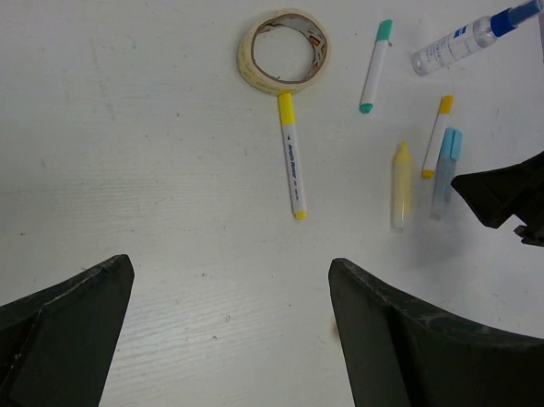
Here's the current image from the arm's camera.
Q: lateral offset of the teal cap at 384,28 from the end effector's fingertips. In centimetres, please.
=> 17.1 cm to the right.
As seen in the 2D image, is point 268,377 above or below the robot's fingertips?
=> Below.
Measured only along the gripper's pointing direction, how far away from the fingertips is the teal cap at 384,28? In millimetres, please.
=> 366 mm.
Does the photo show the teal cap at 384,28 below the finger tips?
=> No.
